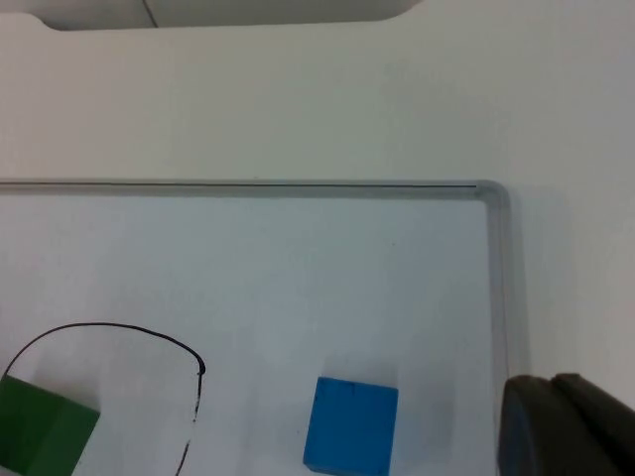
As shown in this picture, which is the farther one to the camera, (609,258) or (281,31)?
(281,31)

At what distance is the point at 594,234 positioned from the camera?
1.454 ft

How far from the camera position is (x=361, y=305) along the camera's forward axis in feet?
1.442

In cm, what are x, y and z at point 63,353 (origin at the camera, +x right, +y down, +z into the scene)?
(-18.9, 7.4, 45.6)

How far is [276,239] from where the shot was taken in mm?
474

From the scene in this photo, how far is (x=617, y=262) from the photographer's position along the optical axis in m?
0.431

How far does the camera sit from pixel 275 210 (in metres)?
0.487

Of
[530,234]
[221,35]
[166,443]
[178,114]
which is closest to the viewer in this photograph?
[166,443]

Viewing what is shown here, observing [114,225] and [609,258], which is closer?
[609,258]

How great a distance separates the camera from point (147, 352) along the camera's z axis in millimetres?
447

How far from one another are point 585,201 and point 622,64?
142 mm

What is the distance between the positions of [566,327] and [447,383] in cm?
9.0

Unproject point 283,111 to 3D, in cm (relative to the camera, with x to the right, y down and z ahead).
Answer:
(-2.9, -12.8, 53.8)

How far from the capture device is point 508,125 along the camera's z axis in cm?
49.7

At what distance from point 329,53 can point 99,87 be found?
22.2 centimetres

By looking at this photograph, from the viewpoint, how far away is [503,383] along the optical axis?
1.317 ft

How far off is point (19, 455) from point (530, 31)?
1.700 ft

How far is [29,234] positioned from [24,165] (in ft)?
0.260

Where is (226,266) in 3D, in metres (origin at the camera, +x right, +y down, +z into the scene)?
(-0.070, 0.009, 0.470)

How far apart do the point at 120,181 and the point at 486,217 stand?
0.305 metres

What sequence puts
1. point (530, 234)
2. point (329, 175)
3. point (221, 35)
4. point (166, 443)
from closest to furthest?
1. point (166, 443)
2. point (530, 234)
3. point (329, 175)
4. point (221, 35)

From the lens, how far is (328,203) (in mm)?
482
